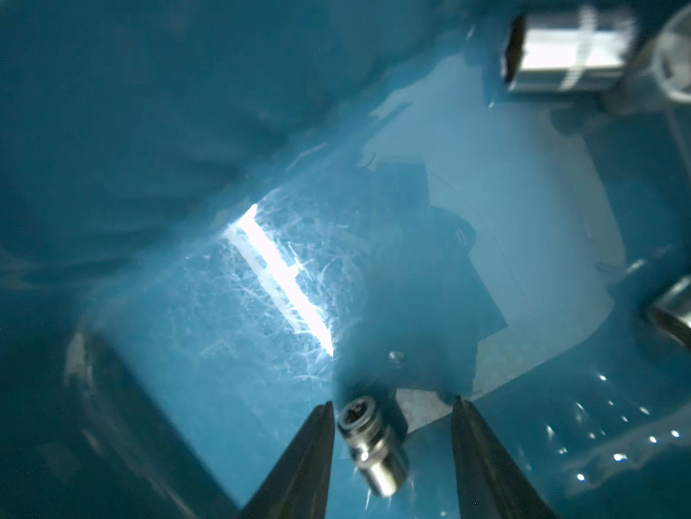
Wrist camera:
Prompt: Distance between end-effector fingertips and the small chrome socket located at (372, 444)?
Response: 10 mm

